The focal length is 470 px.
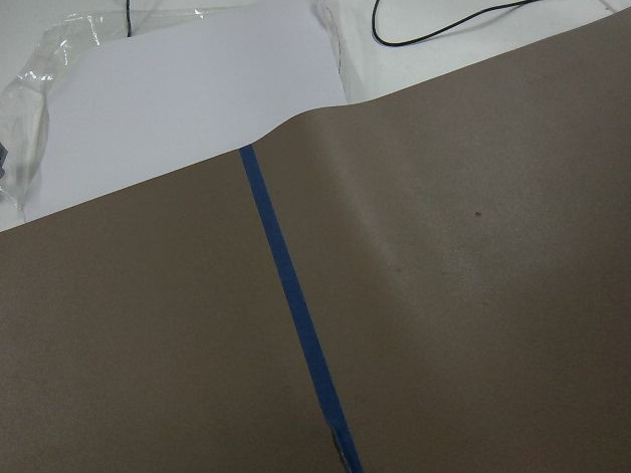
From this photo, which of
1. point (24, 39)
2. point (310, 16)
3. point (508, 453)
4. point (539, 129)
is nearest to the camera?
point (508, 453)

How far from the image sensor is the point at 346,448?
0.231m

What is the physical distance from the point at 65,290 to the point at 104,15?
47.1cm

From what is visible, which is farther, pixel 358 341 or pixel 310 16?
pixel 310 16

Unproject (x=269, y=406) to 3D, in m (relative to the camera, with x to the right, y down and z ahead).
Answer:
(-0.024, 0.090, 0.247)

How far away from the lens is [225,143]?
48.1 cm

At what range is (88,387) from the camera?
26.8 centimetres

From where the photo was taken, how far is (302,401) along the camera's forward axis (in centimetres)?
24.6

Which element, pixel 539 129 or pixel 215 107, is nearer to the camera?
pixel 539 129

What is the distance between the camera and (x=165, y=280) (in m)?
0.296

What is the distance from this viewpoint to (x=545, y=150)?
30.0 centimetres

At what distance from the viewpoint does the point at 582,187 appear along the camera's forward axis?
0.282 m

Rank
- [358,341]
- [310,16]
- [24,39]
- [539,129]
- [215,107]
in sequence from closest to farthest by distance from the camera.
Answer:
[358,341] < [539,129] < [215,107] < [310,16] < [24,39]

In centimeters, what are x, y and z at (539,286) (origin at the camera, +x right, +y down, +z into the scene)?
(12.3, 2.8, 25.6)

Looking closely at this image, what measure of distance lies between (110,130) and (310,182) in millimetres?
314

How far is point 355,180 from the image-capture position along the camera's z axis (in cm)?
31.0

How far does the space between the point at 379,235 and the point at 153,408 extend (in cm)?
16.3

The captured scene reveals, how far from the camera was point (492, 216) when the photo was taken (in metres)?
0.282

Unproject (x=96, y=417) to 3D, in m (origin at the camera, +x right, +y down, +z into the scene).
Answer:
(-0.122, 0.101, 0.259)

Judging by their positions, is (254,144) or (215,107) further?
(215,107)

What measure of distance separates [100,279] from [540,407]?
0.873 feet

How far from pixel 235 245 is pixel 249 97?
258mm

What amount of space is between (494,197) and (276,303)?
0.148 meters
